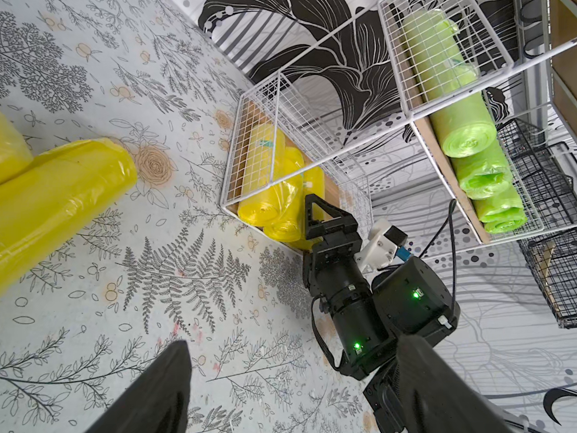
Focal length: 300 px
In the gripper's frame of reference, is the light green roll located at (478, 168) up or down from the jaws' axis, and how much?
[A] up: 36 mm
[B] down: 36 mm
B
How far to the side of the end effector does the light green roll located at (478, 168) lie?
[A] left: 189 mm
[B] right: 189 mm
B
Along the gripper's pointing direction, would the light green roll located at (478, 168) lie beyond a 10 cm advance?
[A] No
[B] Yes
B
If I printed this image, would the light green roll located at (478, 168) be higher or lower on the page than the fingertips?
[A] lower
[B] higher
B
